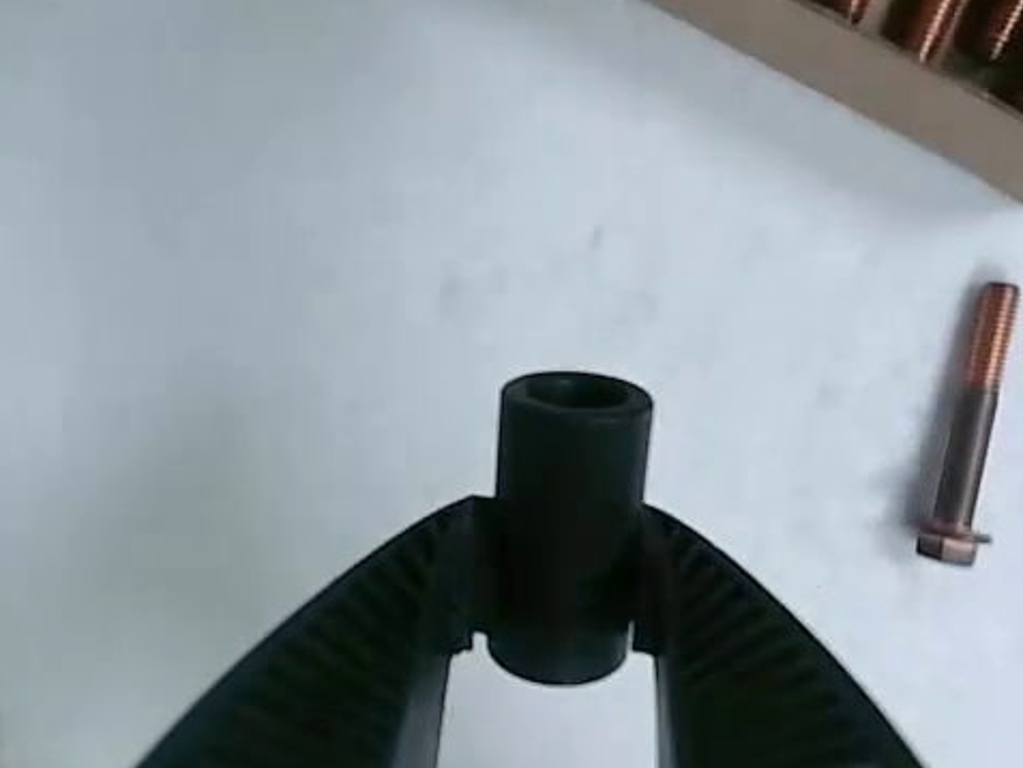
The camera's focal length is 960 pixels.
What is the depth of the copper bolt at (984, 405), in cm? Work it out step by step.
True size ~ 7.3 cm
Endpoints: (948, 563), (1013, 283)
Size in pixels = sqrt((1013 - 948)**2 + (563 - 283)**2) = 287 px
Depth = focal length * true size / size in pixels = 960 * 7.3 / 287 = 24.4 cm
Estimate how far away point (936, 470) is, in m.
0.26
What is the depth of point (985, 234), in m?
0.25
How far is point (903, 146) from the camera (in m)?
0.25
